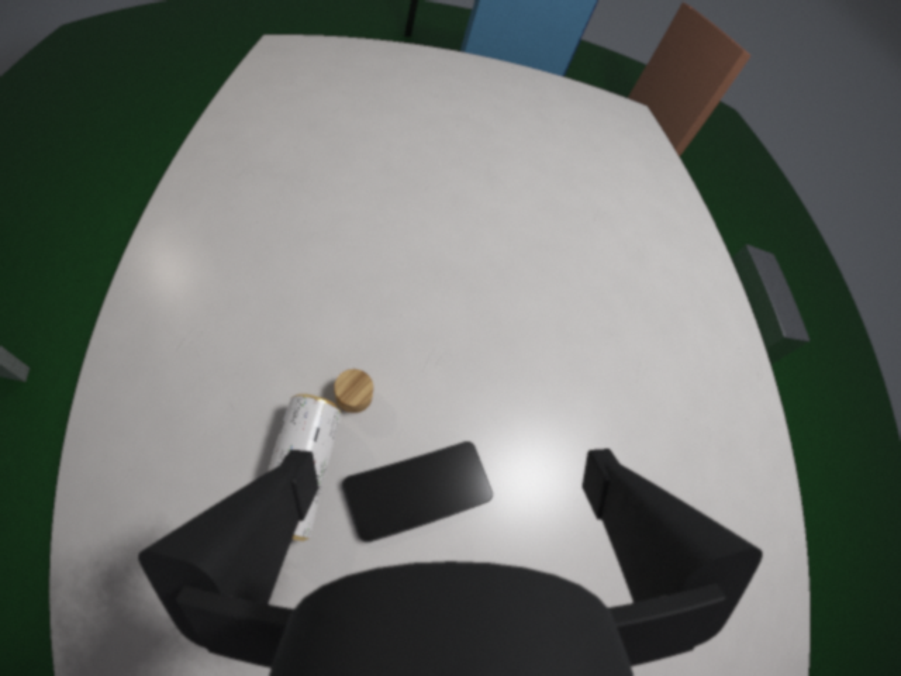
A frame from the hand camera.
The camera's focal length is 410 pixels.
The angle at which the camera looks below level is 60 degrees.
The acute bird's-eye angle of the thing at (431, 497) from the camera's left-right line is 20 degrees.
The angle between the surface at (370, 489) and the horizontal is 0 degrees.
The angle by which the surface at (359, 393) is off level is 1 degree.
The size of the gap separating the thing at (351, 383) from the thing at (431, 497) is 6.1 centimetres.
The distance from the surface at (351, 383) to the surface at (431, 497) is 14.0 centimetres.
